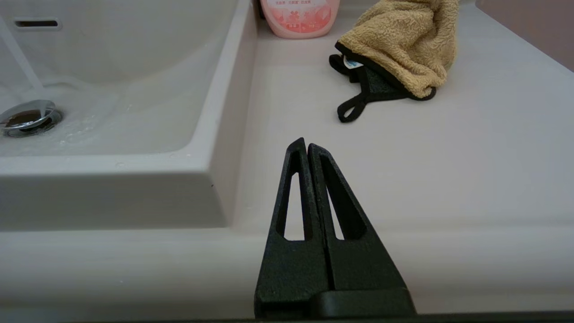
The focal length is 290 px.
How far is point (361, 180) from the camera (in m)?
0.237
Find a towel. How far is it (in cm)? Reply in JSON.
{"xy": [399, 41], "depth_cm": 29.3}
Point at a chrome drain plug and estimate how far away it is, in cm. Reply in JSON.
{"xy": [24, 122], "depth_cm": 36.4}
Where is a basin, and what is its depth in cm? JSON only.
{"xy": [142, 62], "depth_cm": 40.3}
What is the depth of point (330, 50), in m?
0.393
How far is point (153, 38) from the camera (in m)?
0.390
